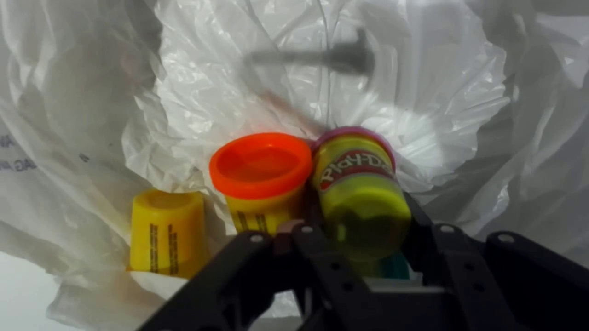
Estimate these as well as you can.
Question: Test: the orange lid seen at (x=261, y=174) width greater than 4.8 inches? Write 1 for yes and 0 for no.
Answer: 0

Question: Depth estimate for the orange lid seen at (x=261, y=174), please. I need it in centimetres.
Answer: Close to 16.3 centimetres.

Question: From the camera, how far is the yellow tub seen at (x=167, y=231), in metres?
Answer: The depth is 0.179 metres.

